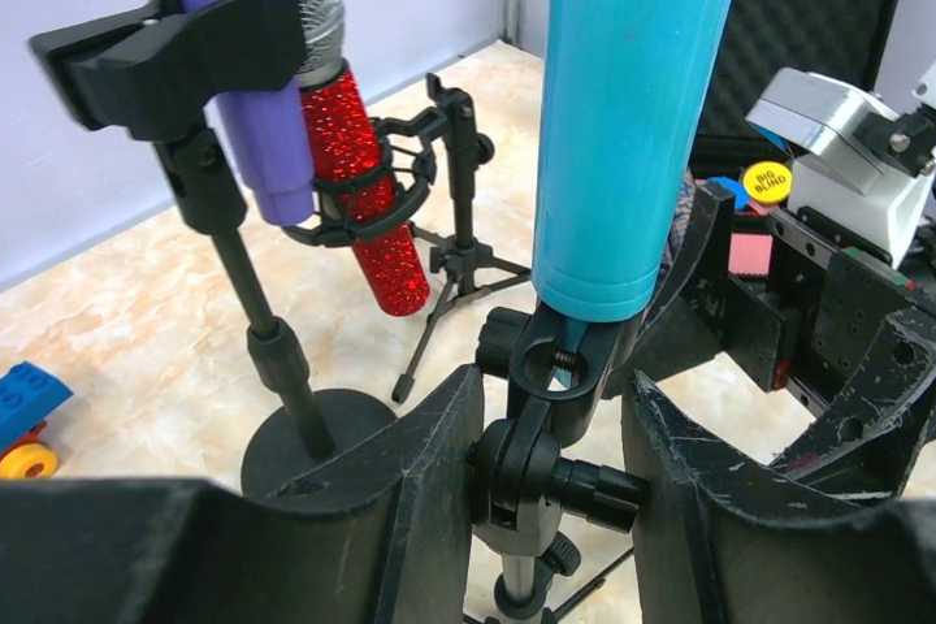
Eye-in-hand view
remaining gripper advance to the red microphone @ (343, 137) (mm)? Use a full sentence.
The axial distance from the jaws to the red microphone @ (343, 137) is 176 millimeters.
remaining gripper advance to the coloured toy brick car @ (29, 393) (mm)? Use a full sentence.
The axial distance from the jaws to the coloured toy brick car @ (29, 393) is 110 millimeters.
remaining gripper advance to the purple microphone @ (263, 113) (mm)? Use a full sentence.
The axial distance from the jaws to the purple microphone @ (263, 113) is 121 millimeters.
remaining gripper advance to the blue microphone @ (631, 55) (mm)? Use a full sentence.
The axial distance from the jaws to the blue microphone @ (631, 55) is 16 millimeters.
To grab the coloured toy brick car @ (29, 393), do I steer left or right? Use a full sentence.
Horizontally, the coloured toy brick car @ (29, 393) is offset from the gripper to the left.
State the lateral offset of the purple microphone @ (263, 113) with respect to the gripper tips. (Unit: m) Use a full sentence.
Relative to the jaws, the side-to-side position of the purple microphone @ (263, 113) is 0.114 meters left.
